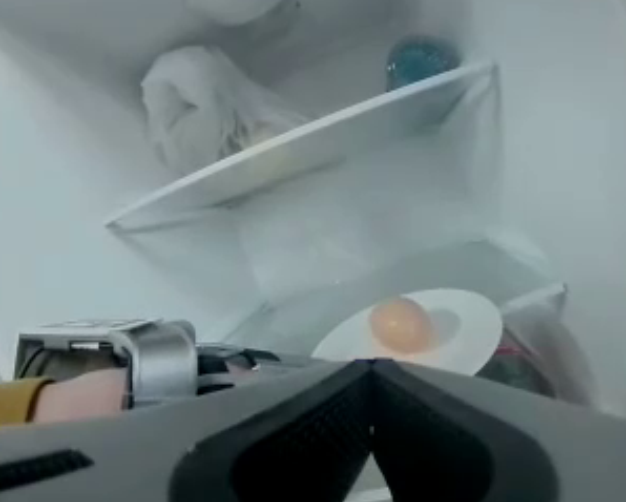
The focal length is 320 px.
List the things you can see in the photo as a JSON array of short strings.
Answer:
["egg", "white plate", "refrigerator shelves", "white plastic bag", "round blue-green object", "gripper jaws", "silver device"]
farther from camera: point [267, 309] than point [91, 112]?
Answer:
yes
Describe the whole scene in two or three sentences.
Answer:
The camera looks into a white refrigerator, with dark gripper jaws at the bottom of the view. An egg sits on a white plate on the lower shelf, while the shelf above holds a crumpled white plastic bag and a round blue-green object. A silver device and part of a person's hand or arm show at the lower left.
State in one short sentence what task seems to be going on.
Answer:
A gripper seems to be placing or picking up a plate with an egg on it in a refrigerator.
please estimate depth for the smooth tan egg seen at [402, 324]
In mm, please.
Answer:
225 mm
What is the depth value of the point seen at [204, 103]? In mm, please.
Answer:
372 mm
